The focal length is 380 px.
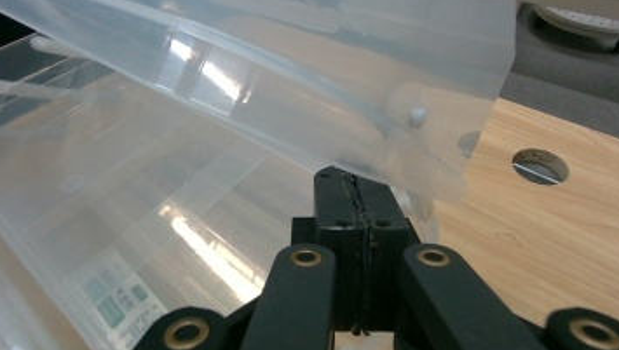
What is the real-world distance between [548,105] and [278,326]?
157.0cm

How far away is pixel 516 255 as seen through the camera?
0.993 feet

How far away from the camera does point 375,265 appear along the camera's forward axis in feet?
0.265

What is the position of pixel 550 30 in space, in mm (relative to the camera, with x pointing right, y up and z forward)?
(1084, 651, 1676)

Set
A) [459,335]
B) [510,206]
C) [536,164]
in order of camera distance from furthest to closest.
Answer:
[536,164] > [510,206] > [459,335]

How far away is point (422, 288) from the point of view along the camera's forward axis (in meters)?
0.064

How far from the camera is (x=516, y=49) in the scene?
5.204 ft

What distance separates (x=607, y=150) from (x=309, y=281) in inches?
16.83

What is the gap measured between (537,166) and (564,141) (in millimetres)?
48

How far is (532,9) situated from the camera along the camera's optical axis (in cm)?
181.6

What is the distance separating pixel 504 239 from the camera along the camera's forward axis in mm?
313

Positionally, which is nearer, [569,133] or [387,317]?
[387,317]

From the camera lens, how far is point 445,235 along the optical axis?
1.058ft

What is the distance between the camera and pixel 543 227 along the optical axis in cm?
31.8

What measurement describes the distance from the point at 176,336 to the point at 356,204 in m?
0.051

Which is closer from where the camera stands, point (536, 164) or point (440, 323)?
point (440, 323)

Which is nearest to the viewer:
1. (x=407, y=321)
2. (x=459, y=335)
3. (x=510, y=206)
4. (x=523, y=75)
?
(x=459, y=335)

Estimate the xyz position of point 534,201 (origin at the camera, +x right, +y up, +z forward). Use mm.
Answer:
(202, -24, 337)

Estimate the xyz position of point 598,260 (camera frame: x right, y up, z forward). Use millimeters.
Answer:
(227, -67, 293)

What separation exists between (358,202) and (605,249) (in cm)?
30.8

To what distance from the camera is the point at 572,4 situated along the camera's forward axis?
3.714 ft
